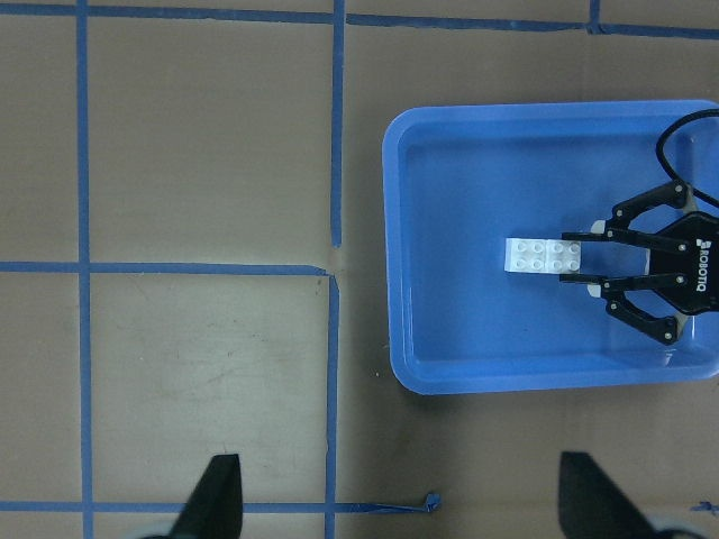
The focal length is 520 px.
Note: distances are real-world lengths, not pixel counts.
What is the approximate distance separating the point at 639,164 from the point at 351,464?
1.359ft

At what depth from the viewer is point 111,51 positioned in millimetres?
491

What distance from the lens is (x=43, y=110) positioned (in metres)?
0.49

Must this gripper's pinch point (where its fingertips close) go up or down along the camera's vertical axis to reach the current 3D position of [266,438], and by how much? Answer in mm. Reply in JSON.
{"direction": "down", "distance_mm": 109}

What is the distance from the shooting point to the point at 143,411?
1.688 ft

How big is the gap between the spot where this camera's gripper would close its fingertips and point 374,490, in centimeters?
40.2

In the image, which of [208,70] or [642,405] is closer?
[208,70]

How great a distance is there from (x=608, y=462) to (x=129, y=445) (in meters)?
0.48

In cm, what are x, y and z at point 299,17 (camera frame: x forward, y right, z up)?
(49.4, -6.0, 24.1)

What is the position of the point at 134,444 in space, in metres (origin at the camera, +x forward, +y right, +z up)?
(0.516, -0.226, -0.171)

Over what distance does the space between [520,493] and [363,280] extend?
0.894 feet

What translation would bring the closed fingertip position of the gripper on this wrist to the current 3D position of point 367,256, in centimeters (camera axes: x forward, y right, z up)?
(35.1, -0.7, 7.2)

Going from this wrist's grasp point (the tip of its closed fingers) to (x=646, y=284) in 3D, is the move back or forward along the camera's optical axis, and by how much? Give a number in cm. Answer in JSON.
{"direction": "forward", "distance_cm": 26.6}

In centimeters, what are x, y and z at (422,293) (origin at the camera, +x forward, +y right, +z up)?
(51.4, 6.0, -2.2)

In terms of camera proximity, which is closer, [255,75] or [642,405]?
[255,75]

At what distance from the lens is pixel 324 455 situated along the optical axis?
0.52m

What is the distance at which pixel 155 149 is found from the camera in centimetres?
49.8

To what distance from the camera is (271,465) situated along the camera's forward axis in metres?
0.52

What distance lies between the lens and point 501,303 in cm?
51.9

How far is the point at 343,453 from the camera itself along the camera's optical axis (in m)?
0.52

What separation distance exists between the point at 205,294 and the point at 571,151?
38.5 cm

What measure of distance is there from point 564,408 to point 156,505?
422mm

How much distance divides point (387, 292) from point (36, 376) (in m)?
0.35

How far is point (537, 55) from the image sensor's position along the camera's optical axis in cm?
50.5
